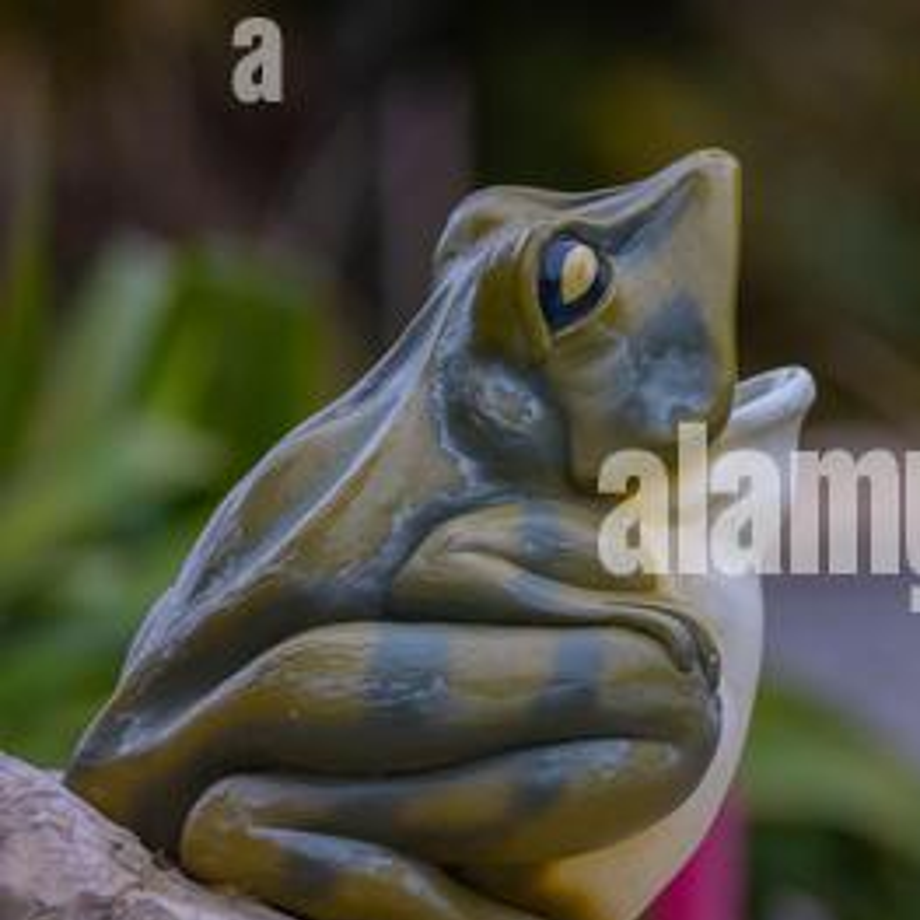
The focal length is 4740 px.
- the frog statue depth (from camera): 120 centimeters
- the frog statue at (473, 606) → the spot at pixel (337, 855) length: 7 centimeters
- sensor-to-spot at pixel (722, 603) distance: 126 centimeters
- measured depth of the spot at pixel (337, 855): 120 centimeters
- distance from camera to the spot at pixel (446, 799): 120 centimeters
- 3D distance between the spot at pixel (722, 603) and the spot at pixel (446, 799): 10 centimeters
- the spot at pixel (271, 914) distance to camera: 121 centimeters
